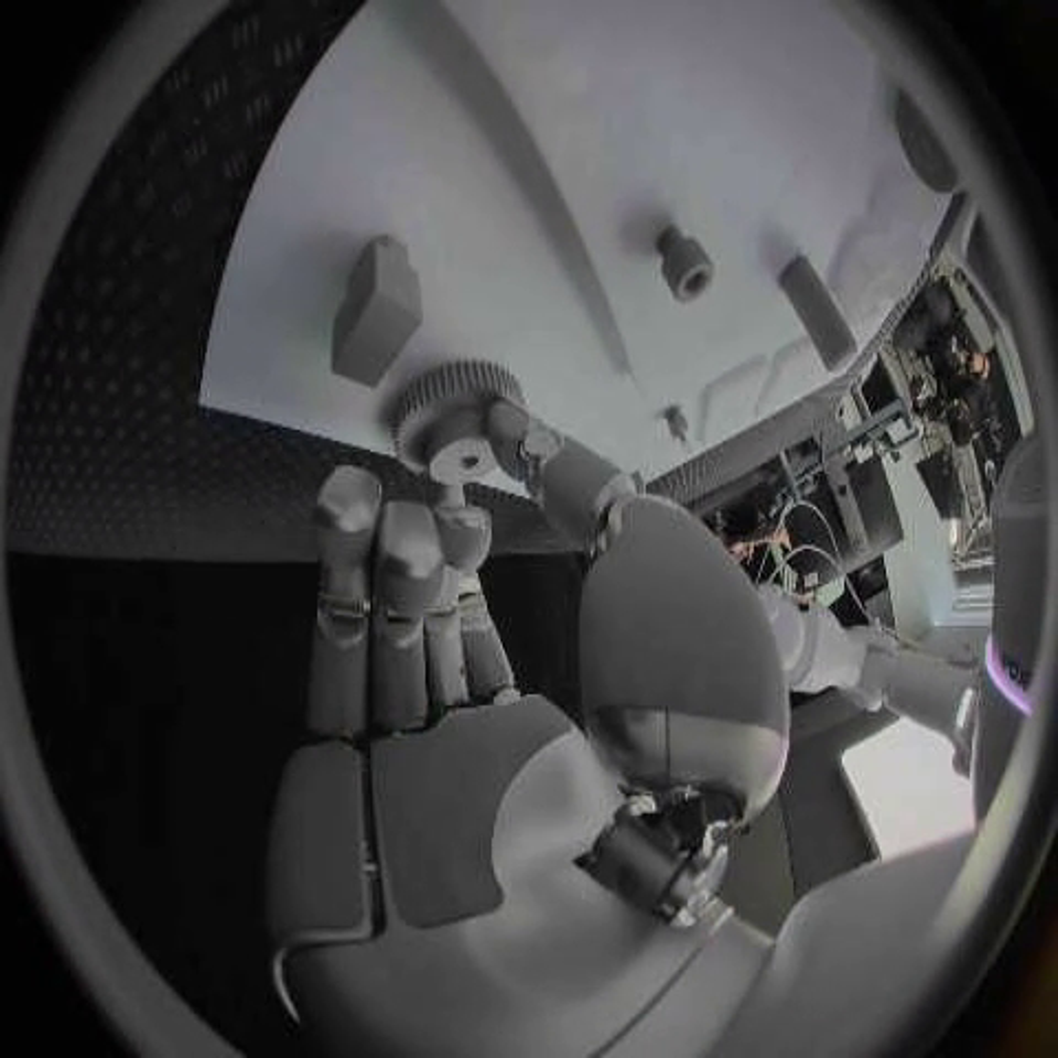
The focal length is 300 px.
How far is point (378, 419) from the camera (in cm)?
11.5
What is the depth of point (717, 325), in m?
0.109
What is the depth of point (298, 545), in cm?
19.0
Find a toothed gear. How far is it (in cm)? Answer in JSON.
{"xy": [452, 391], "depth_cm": 10.4}
